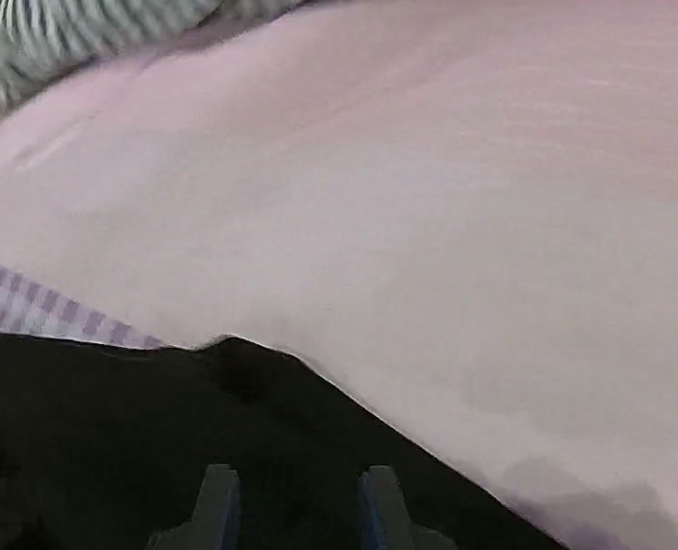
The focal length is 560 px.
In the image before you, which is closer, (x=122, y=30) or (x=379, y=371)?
(x=379, y=371)

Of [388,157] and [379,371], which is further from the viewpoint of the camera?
[388,157]

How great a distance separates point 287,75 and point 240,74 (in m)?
0.035

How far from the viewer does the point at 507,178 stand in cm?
20.4

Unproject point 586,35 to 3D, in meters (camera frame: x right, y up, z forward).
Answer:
(0.111, 0.109, 0.217)

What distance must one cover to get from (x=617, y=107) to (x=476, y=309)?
10.2 cm

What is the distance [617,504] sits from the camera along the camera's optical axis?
140mm

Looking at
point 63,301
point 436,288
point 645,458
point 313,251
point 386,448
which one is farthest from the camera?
point 63,301

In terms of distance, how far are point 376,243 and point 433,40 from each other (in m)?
0.113

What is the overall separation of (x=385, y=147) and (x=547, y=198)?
0.074m

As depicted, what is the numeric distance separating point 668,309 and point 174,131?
0.875ft

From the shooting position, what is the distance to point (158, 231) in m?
0.277

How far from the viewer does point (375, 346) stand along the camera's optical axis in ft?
0.647

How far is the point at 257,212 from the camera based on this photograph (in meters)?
0.252

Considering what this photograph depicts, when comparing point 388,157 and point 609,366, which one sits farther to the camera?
point 388,157

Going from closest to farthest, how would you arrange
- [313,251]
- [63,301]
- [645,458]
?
[645,458] → [313,251] → [63,301]

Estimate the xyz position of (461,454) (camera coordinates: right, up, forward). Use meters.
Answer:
(0.039, -0.056, 0.167)

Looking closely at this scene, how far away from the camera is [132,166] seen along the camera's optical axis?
1.028ft

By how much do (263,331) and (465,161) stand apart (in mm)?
105

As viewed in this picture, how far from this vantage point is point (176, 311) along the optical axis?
0.247 metres

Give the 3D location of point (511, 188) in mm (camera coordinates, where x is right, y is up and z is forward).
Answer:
(64, 33, 202)

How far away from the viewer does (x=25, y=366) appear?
23.3 centimetres

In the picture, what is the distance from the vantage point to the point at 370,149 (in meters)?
0.239
